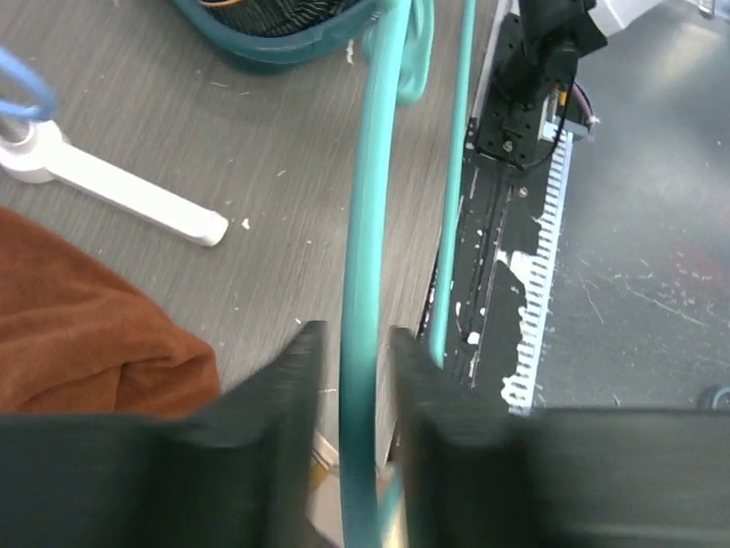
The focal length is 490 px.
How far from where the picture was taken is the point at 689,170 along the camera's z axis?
617 millimetres

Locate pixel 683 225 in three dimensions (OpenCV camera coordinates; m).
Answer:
(0.384, -0.058, 0.592)

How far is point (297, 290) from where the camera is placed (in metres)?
0.47

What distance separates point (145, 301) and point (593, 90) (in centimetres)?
57.2

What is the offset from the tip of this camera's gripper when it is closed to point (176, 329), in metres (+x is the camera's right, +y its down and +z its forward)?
(-0.152, 0.027, 0.254)

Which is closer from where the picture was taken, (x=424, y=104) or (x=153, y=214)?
(x=153, y=214)

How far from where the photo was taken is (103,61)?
0.48 meters

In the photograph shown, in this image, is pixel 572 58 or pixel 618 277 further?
pixel 618 277

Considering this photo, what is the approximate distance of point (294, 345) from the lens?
0.400 feet

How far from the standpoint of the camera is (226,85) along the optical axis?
507mm

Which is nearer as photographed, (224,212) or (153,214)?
(153,214)

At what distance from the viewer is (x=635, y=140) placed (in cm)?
61.0

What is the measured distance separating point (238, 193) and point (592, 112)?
0.44 meters

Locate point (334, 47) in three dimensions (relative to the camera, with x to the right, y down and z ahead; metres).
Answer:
(-0.030, -0.219, 0.477)

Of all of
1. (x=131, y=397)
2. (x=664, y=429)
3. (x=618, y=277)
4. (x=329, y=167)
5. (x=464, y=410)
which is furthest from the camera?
(x=618, y=277)

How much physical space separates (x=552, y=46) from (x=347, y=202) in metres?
0.24

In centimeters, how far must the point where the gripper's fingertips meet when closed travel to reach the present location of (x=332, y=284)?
33.2

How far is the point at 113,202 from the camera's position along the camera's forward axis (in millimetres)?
441

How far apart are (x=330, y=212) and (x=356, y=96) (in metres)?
0.14

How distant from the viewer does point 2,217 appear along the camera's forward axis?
0.42 m

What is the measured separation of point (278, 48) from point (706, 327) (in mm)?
550

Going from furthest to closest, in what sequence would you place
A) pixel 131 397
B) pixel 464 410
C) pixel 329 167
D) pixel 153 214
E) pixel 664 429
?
pixel 329 167
pixel 153 214
pixel 131 397
pixel 464 410
pixel 664 429

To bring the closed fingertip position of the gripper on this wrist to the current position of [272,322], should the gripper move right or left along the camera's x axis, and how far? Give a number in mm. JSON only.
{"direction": "left", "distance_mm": 83}

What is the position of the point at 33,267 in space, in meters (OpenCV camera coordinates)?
(-0.283, -0.005, 0.415)

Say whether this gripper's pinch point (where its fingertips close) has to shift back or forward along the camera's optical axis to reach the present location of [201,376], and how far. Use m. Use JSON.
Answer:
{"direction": "forward", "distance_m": 0.261}

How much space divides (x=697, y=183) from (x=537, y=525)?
2.368ft

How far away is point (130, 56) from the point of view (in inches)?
19.33
